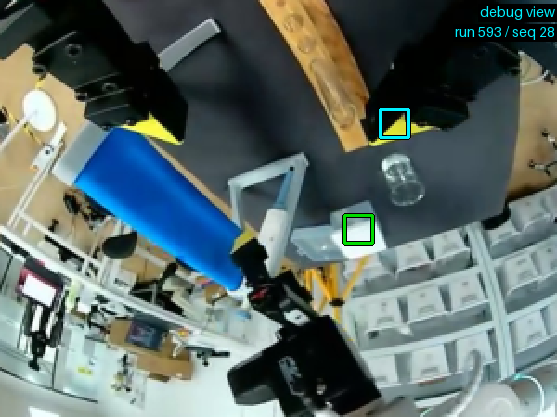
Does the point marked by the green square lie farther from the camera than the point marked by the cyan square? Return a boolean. true
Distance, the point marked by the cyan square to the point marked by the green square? around 47.5 cm
